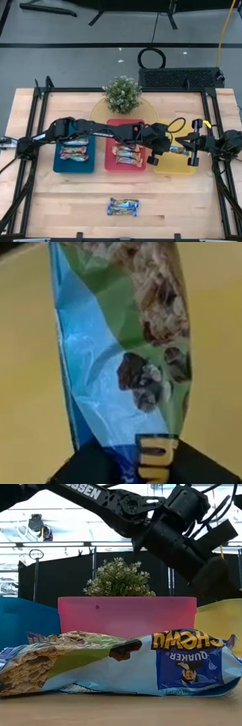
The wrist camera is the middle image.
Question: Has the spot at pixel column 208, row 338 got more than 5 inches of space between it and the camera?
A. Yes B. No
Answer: A. Yes

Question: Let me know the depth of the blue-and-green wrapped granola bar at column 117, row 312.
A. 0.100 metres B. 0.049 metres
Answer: A. 0.100 metres

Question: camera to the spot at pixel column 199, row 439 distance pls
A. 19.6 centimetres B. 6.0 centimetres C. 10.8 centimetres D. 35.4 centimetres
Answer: A. 19.6 centimetres

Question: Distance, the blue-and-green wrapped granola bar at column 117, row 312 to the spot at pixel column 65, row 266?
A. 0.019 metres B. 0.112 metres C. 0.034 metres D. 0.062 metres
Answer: A. 0.019 metres

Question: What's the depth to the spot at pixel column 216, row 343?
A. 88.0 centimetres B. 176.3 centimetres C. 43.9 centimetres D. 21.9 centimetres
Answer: D. 21.9 centimetres

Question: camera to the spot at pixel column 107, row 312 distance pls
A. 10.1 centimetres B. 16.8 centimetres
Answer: A. 10.1 centimetres

